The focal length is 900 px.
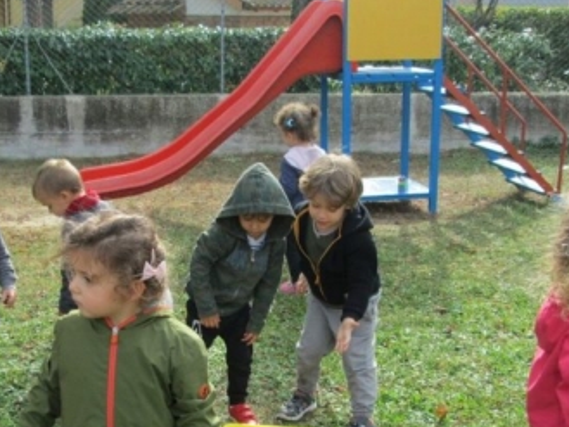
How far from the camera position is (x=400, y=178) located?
9.73m

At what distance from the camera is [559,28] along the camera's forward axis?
1531 cm

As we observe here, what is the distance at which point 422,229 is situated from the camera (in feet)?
28.2

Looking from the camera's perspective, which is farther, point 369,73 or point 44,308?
point 369,73

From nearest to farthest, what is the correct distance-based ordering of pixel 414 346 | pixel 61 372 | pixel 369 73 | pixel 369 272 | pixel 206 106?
pixel 61 372 < pixel 369 272 < pixel 414 346 < pixel 369 73 < pixel 206 106

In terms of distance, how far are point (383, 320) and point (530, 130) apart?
818 centimetres

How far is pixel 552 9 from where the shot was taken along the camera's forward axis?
2240 centimetres

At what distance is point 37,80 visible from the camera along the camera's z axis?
493 inches

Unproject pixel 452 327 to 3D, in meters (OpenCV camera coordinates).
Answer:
(1.07, 0.74, 5.83)

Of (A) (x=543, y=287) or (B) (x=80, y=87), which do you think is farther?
(B) (x=80, y=87)

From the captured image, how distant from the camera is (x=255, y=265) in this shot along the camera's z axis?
4103 millimetres

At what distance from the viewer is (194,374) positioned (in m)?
2.56

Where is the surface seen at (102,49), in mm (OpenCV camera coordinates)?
(-2563, -2311, 12708)

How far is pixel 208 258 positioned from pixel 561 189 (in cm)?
705

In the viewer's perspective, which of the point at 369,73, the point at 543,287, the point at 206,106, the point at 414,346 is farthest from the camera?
the point at 206,106

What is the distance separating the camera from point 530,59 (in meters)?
14.6

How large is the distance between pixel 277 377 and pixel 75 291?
8.80ft

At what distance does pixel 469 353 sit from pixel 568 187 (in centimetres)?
557

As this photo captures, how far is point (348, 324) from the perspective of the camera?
3.85m

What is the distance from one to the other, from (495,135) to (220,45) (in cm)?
494

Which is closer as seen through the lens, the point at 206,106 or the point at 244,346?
the point at 244,346

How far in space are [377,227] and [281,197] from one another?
4768 mm

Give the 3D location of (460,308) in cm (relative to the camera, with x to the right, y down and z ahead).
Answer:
(120, 65, 620)
